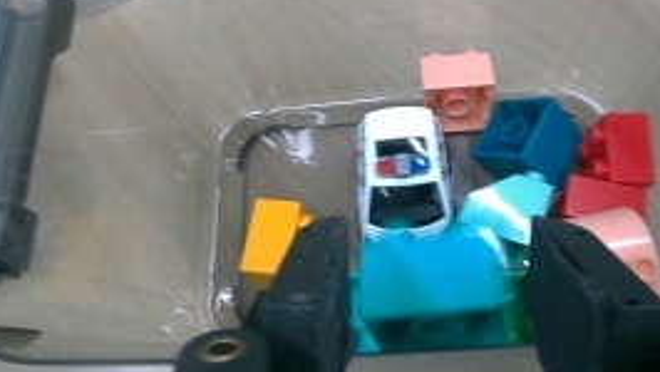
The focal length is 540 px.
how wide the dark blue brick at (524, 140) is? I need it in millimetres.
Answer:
42
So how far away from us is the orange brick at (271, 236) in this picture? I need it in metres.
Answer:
0.22
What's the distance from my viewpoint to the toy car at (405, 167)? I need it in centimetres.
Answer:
22
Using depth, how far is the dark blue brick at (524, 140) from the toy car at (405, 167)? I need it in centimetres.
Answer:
6
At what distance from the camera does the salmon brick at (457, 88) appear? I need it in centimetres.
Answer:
24
